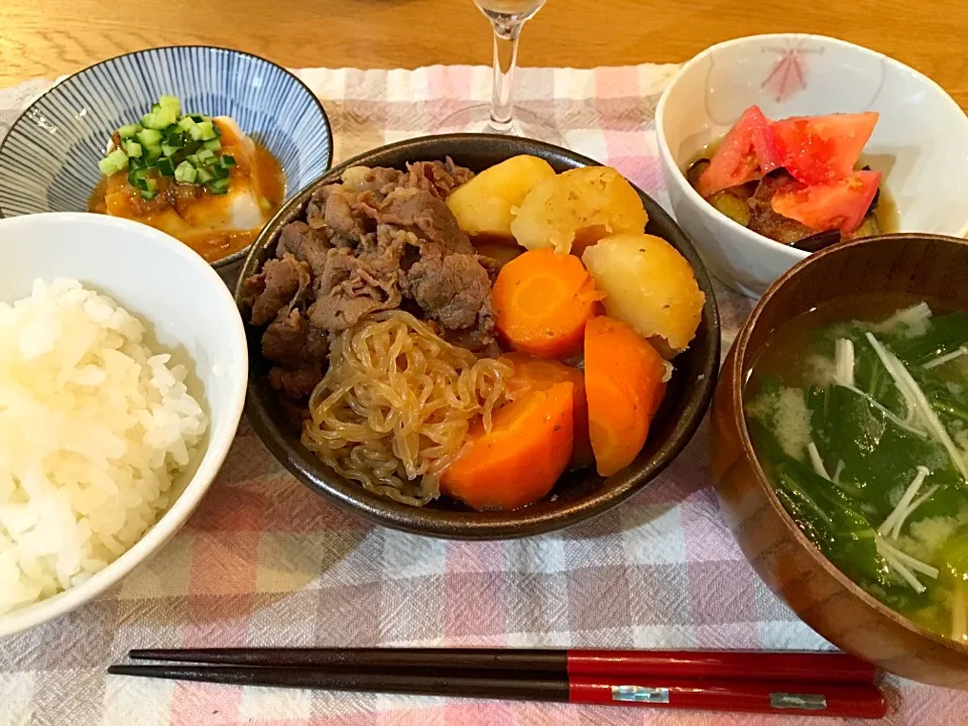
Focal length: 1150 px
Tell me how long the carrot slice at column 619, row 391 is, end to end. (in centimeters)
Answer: 4.8 cm
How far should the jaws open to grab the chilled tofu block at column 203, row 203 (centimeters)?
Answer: 8.0 cm
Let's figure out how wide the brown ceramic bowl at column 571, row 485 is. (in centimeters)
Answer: 15.1 cm
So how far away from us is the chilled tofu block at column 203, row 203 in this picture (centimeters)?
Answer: 47.6 cm
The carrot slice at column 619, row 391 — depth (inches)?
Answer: 14.4 in
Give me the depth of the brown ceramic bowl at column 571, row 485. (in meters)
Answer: 0.391 m
